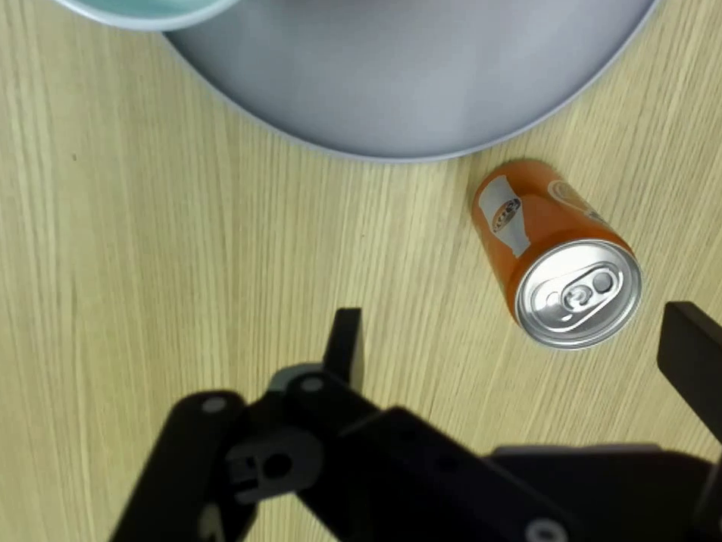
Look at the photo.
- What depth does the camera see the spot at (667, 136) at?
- 28.7cm.
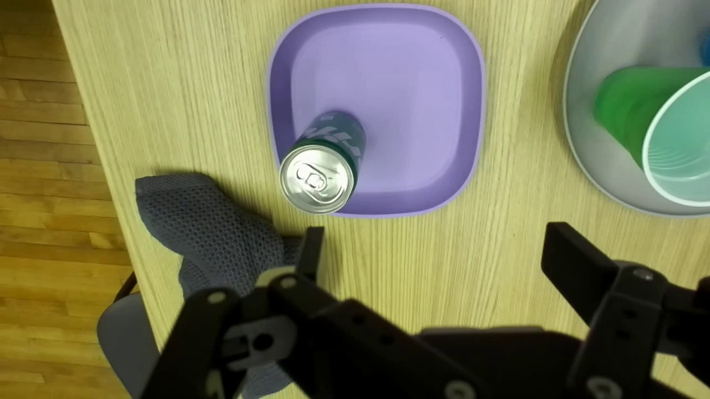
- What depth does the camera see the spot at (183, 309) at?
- 10.4cm.
